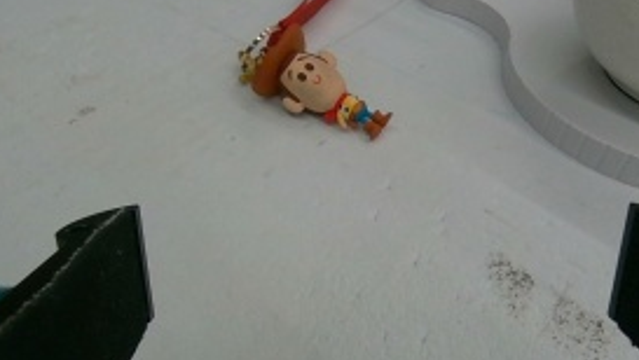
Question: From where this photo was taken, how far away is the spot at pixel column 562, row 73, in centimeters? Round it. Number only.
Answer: 27

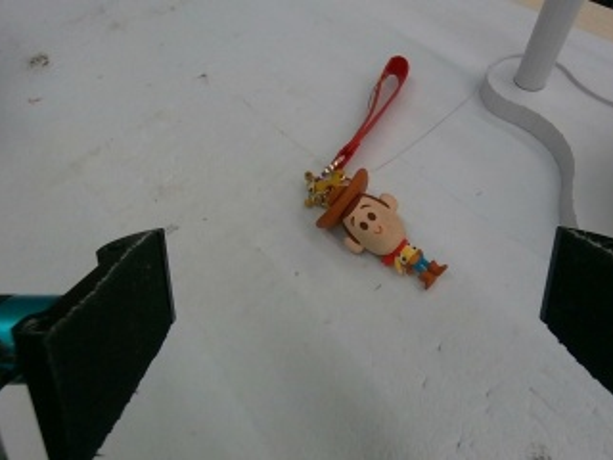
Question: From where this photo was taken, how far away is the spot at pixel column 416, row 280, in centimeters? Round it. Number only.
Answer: 22

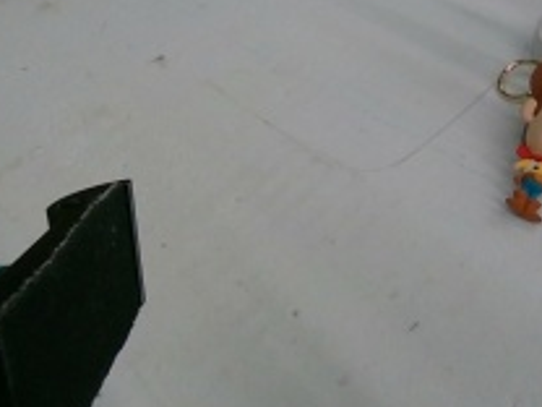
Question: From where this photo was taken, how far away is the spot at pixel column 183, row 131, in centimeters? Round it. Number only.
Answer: 29

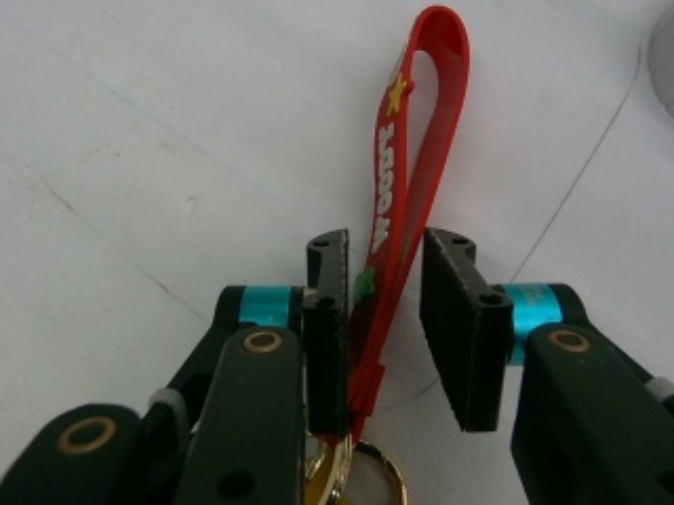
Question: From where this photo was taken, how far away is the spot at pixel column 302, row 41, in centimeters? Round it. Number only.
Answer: 14

